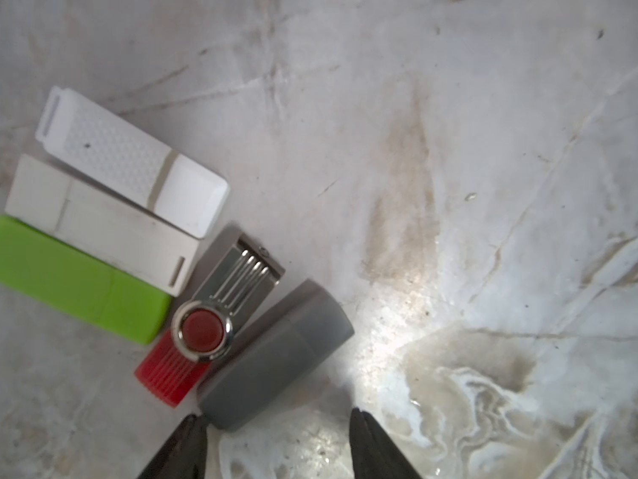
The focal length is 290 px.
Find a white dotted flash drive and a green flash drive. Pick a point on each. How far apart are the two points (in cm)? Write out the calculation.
White dotted flash drive: at (84, 135), depth ≈ 7.3 cm
Green flash drive: at (36, 264), depth ≈ 7.7 cm
Gap across the image ≈ 3.5 cm
Depth gap = 7.7 - 7.3 = 0.4 cm
Distance = √(gap across the image² + depth gap²) = √(3.5² + 0.4²) = 3.5 cm
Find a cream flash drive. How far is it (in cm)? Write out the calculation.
Position in the image: (50, 200)
Opposite edges: (13, 182), (190, 270)
Span in the image = √((190 - 13)² + (270 - 182)²) = 198 px
True span ≈ 5.0 cm
Distance from the camera = focal length × true span / span in the image = 290 × 5.0 / 198 = 7.3 cm
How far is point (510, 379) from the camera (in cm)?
9.6
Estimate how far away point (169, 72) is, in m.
0.079
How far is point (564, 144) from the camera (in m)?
0.086
